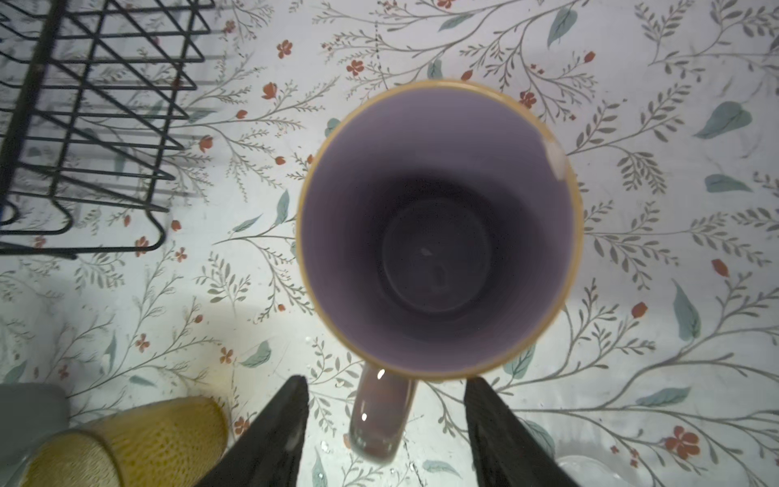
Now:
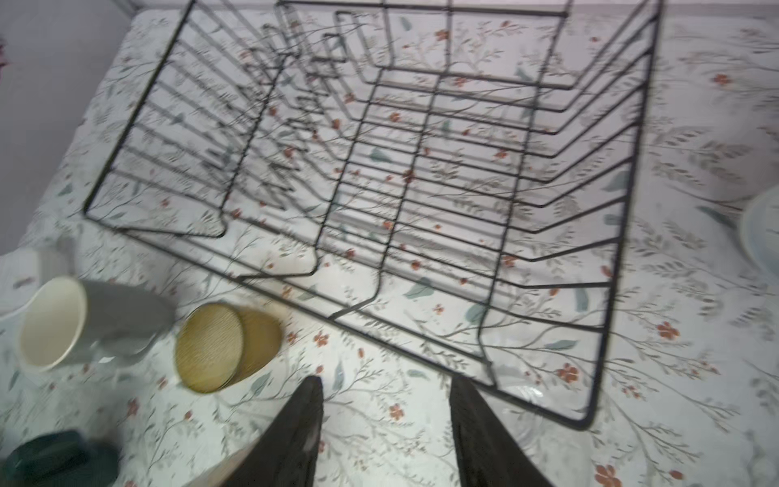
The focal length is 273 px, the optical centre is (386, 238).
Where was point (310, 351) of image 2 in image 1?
hidden
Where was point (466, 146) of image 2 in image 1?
hidden
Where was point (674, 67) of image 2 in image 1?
out of view
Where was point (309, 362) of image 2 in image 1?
hidden
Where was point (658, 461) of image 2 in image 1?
out of view
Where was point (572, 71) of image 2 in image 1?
out of view
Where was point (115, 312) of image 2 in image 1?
out of view
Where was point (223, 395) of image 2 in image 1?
out of view
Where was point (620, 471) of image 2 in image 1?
out of view
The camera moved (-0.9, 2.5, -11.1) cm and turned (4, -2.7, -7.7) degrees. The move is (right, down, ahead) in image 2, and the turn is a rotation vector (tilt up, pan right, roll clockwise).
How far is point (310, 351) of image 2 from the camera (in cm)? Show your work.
In image 1: hidden, so can't triangulate
Estimated depth ≈ 30.5 cm
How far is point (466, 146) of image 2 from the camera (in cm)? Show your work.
In image 1: hidden, so can't triangulate
Estimated depth ≈ 32.2 cm
